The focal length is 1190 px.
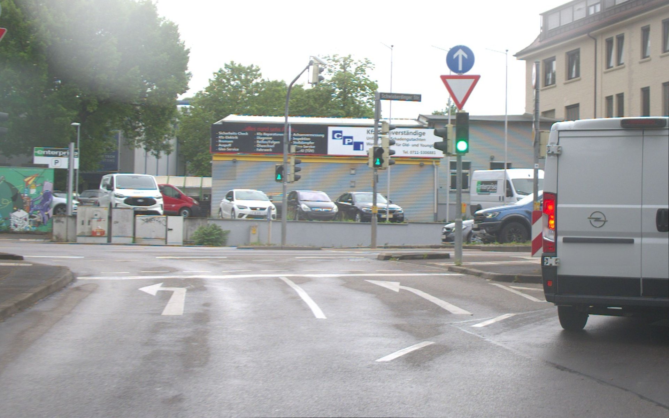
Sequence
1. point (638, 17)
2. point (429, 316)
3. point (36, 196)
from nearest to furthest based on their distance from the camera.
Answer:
point (429, 316), point (36, 196), point (638, 17)

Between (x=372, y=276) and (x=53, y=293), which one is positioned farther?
(x=372, y=276)

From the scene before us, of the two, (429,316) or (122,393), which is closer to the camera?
(122,393)

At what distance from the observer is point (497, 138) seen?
228 ft

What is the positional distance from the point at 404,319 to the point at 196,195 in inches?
2107

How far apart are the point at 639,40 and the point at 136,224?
1217 inches

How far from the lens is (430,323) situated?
1284cm

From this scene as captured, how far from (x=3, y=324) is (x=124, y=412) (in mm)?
4702

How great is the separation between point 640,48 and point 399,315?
5171 centimetres

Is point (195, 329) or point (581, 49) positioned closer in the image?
point (195, 329)

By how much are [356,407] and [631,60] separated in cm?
5866

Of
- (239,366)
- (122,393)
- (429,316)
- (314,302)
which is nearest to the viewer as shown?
(122,393)

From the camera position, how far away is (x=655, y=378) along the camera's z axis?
9.53 meters

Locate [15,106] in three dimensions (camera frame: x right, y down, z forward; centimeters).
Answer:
(-2104, -648, 7934)

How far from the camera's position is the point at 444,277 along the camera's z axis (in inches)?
766

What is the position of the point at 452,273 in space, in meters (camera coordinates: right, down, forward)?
(2.05, 1.17, 20.33)

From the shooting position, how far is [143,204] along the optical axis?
45.6 meters

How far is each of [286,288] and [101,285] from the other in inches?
103

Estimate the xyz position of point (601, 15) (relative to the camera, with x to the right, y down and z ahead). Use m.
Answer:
(15.09, -10.57, 66.95)

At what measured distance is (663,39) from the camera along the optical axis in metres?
60.1

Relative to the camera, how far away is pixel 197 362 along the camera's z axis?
9.70 m

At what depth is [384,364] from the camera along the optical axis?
988 cm

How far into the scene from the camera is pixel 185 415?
766 centimetres
